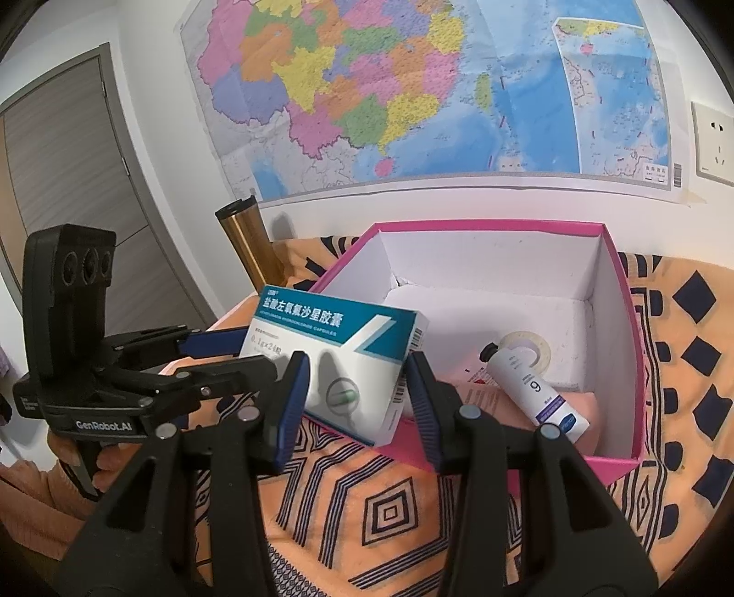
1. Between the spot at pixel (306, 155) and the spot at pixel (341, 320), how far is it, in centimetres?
Estimated: 41.8 centimetres.
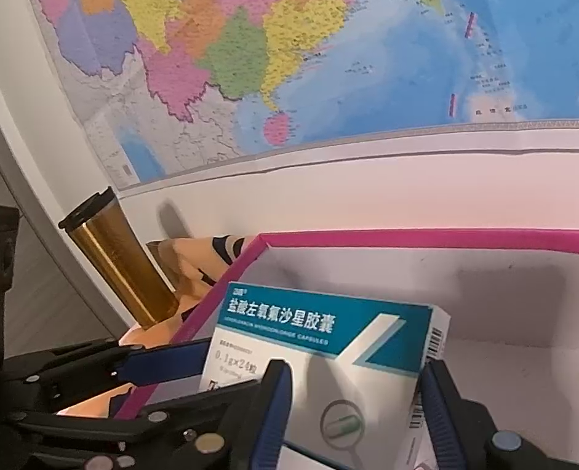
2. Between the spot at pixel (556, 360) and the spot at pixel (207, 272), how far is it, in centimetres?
Estimated: 40.6 centimetres.
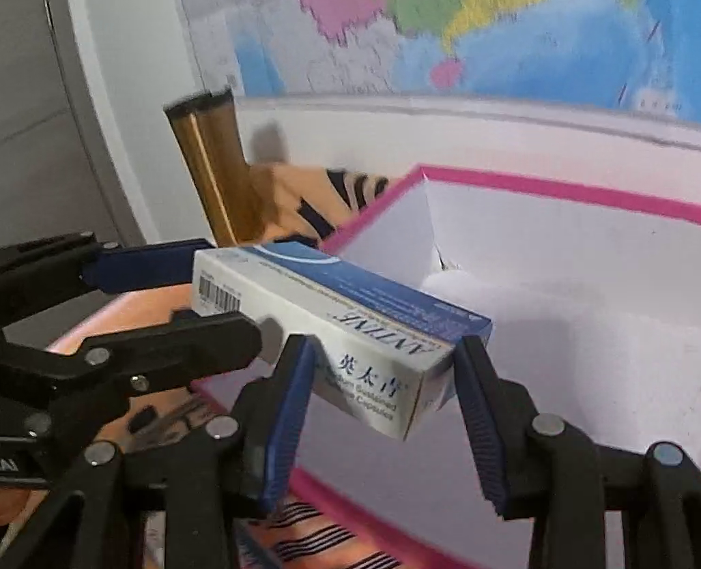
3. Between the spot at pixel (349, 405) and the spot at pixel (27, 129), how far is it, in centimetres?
Estimated: 141.6 centimetres.
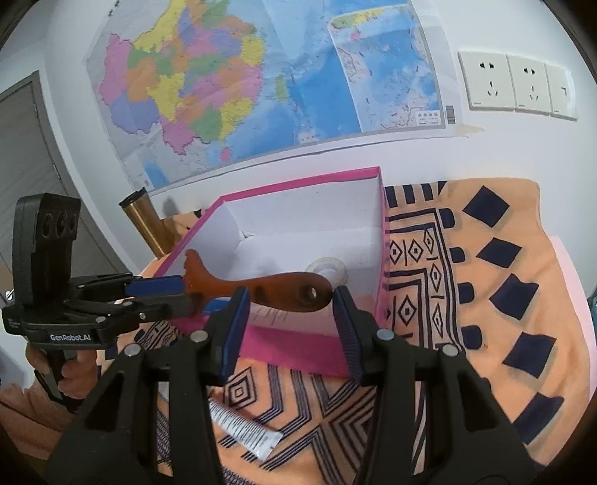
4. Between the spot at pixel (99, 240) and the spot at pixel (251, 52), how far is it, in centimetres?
Estimated: 144.9 centimetres.
